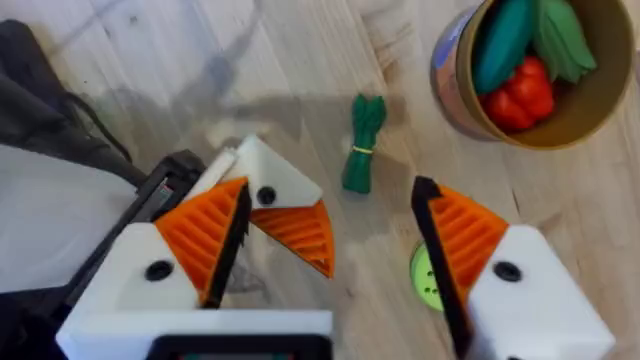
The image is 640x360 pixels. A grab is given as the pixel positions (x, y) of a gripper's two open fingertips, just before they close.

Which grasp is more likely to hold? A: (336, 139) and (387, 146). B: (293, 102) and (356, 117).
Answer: A

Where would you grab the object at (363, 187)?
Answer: [[341, 140], [382, 146]]

